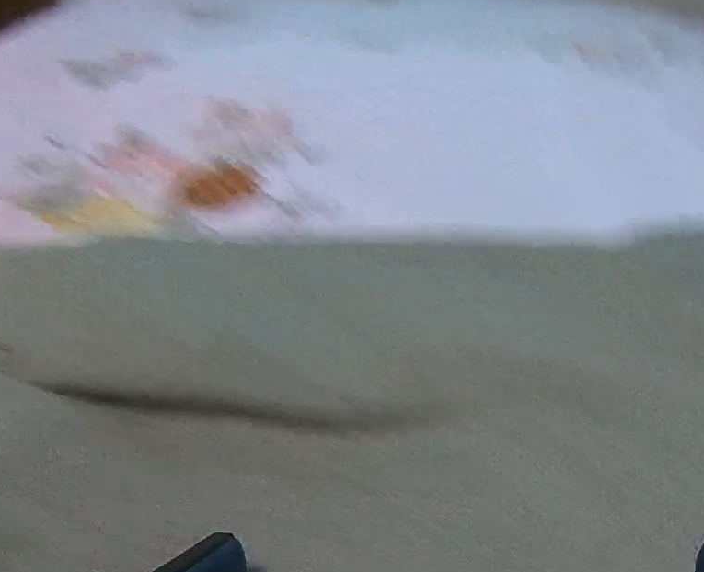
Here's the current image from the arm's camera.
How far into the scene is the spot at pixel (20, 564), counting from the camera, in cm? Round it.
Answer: 15
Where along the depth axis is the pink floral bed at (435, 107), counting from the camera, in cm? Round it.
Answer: 49
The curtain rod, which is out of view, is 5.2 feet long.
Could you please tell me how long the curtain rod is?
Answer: The curtain rod is 5.2 feet long.
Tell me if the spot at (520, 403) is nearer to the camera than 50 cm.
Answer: yep
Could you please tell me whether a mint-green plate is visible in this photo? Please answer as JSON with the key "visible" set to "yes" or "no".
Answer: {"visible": "no"}
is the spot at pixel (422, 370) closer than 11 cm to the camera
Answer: nope
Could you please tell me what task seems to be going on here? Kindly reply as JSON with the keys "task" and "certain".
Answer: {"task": "possibly handling or moving over cloth-like material", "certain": false}
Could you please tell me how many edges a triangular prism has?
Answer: Nine edges
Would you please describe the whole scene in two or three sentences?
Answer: The photo is blurry and shows a broad grey-green surface, perhaps fabric, with a dark crease or shadow running across it. Beyond it is a pale, whitish area with smudged pink, orange-brown and yellow patches that look like a printed pattern. Dark tips, probably parts of the gripper, show at the bottom and the lower right edge.
